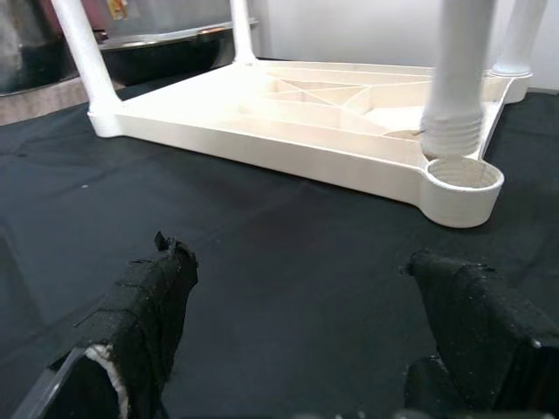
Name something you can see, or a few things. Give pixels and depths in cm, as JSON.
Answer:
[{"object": "open round socket", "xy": [461, 175], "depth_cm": 27.0}]

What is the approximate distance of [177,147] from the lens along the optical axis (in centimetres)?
43.4

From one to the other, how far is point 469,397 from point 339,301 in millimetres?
133

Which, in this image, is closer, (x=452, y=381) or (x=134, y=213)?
(x=452, y=381)

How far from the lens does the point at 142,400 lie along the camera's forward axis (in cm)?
7.0

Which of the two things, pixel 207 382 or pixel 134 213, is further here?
pixel 134 213

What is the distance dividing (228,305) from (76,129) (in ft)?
1.492

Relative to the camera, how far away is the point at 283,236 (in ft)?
0.877

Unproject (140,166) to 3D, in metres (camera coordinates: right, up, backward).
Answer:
(-0.160, 0.049, -0.396)

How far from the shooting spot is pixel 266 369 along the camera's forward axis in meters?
0.176

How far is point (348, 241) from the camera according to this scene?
255 mm

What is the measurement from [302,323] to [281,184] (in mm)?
161

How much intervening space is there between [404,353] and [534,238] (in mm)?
135

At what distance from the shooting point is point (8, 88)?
2.669ft

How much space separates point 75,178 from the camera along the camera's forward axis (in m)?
0.383

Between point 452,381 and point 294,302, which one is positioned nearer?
point 452,381

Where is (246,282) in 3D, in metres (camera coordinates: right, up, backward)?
(-0.024, -0.046, -0.229)

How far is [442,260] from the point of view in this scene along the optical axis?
0.309 feet
